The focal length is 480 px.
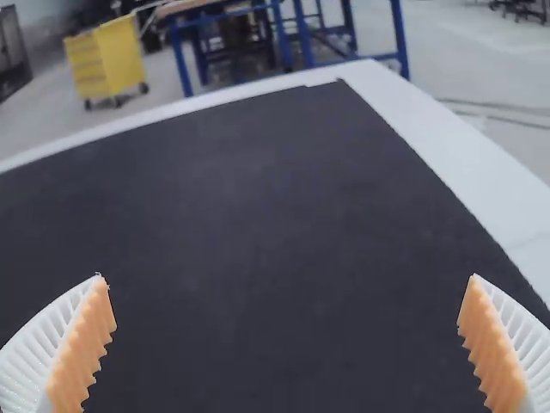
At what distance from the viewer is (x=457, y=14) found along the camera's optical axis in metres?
5.68

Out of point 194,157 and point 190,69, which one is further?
point 190,69

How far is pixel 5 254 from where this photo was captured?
0.59 m

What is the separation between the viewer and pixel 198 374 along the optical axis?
1.132 ft

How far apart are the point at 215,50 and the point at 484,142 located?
4.06 m

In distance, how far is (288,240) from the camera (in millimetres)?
484

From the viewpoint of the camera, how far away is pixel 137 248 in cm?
52.6

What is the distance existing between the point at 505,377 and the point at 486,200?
44.8 cm

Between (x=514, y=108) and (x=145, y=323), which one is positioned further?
(x=514, y=108)

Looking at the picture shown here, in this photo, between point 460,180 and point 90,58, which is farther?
point 90,58

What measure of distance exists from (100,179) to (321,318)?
1.711ft

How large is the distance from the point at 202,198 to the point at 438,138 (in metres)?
0.35

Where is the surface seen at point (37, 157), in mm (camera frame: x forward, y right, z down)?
(979, -581, -140)

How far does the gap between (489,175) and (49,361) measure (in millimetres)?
558

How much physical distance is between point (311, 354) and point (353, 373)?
3.9cm

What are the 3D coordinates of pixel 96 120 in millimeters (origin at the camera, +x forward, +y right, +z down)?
(4009, -1712, -888)

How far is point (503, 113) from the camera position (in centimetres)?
265.5

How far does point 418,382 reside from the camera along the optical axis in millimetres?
297

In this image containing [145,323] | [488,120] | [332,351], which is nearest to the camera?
[332,351]

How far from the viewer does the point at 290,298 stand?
1.334ft

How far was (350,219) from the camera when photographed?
495 mm

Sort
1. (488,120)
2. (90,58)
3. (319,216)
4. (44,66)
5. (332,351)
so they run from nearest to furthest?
(332,351) → (319,216) → (488,120) → (90,58) → (44,66)

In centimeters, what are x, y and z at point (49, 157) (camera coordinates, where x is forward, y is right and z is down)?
(95.4, -53.0, -13.6)
